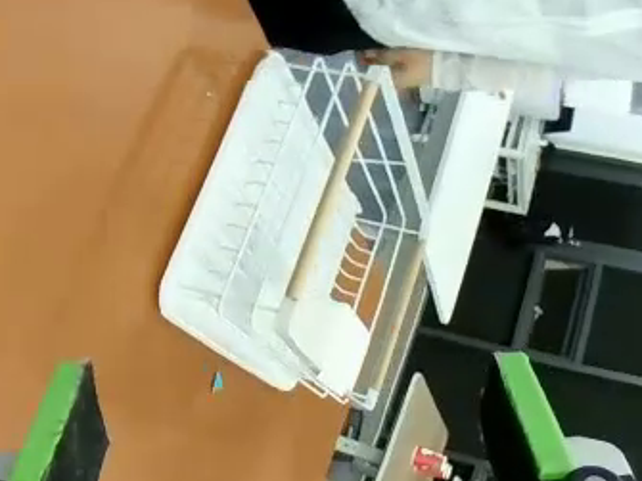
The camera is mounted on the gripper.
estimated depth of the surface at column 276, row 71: 29.6 inches
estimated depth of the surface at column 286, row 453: 41.3 inches
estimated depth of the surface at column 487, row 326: 145.9 inches
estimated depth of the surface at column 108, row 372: 23.3 inches
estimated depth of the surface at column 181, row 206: 25.5 inches
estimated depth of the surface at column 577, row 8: 26.5 inches
